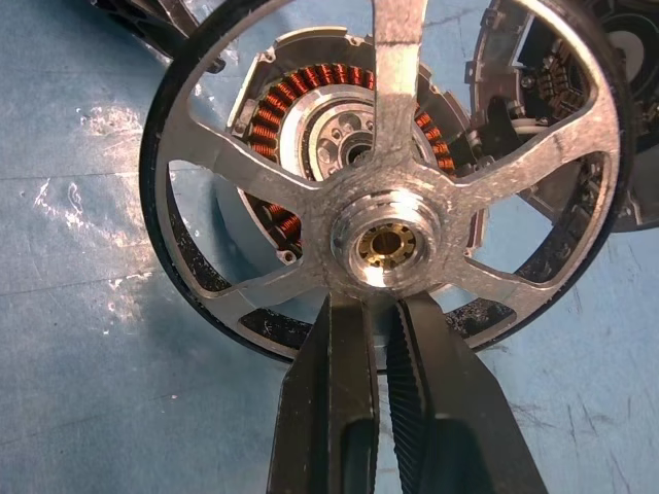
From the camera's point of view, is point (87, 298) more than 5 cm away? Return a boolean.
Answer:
True
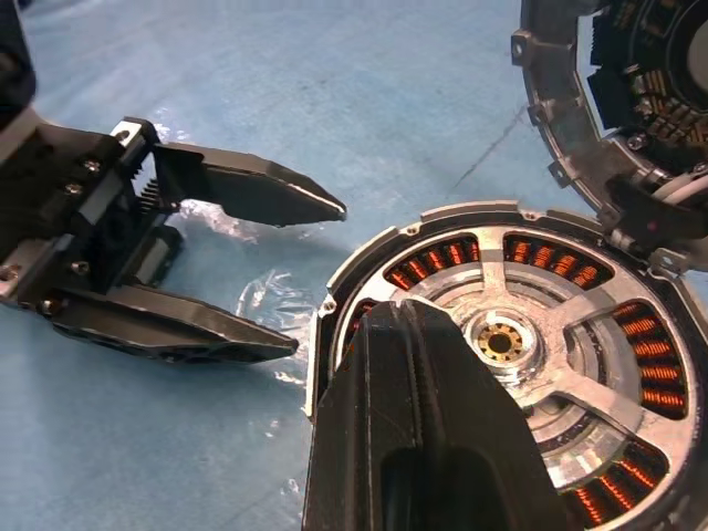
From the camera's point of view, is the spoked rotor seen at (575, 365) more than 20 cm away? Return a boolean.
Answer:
False
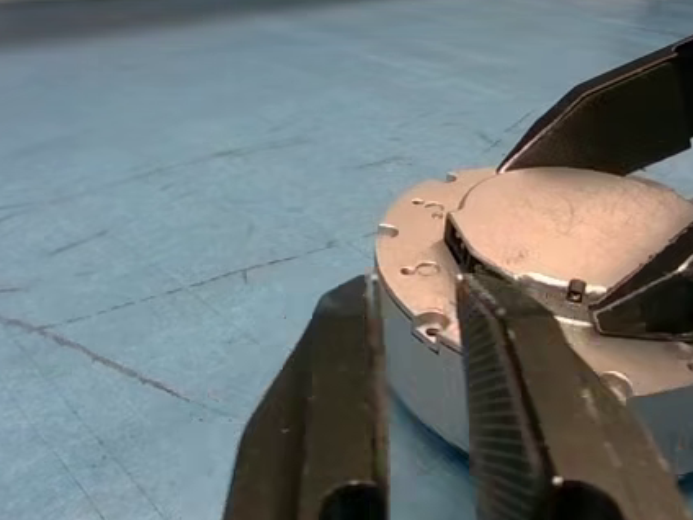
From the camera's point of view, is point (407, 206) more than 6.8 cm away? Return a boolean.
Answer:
True
